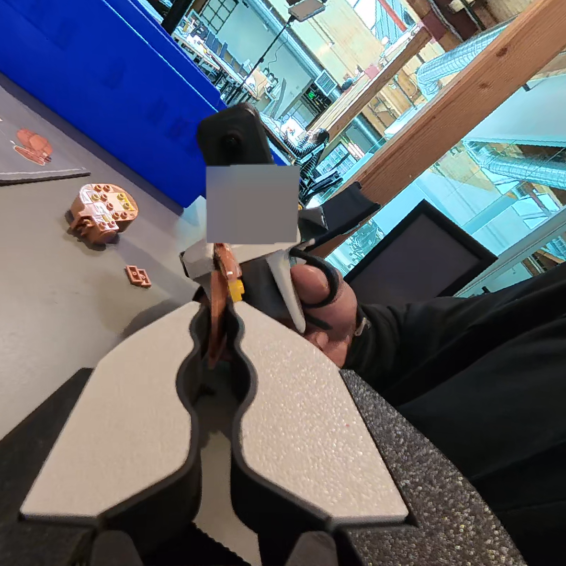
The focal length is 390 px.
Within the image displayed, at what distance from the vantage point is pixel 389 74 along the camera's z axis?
18.665 feet

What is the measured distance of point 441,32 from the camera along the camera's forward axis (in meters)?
5.908

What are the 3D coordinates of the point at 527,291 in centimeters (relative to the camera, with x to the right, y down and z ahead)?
(21.5, 1.6, 40.3)

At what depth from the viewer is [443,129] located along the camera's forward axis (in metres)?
1.803

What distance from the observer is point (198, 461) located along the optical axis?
0.236 ft

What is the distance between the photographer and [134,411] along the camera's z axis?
0.074 m

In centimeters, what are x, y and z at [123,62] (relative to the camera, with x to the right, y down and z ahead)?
(-14.7, -18.9, 35.4)

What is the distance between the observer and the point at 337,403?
0.085m

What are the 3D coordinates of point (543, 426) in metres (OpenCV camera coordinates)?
(0.162, 0.097, 0.269)

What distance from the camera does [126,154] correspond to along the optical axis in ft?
1.320

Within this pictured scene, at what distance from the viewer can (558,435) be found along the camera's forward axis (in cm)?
25.8

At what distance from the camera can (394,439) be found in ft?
0.254
